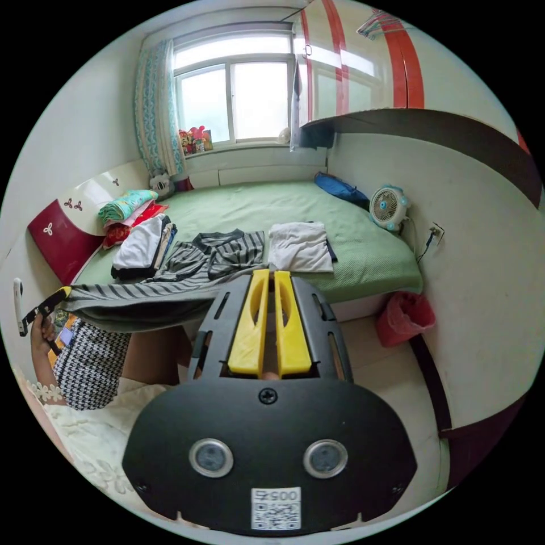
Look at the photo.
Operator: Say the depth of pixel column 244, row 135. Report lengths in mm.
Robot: About 1573 mm.
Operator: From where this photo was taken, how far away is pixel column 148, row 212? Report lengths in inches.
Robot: About 42.9 in.
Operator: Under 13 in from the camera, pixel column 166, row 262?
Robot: No.
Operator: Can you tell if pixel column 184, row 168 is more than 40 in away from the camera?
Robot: Yes.
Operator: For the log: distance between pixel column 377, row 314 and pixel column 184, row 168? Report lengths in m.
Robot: About 2.466 m.
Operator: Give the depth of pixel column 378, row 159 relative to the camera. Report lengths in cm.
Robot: About 85.2 cm.
